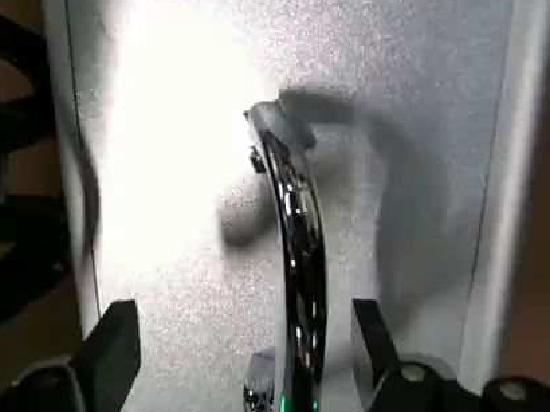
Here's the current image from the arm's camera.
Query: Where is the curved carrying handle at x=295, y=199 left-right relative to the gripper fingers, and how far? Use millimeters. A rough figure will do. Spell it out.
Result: Fourteen millimetres right.
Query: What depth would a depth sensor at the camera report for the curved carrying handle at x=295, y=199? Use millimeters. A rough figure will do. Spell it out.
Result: One hundred forty-one millimetres.
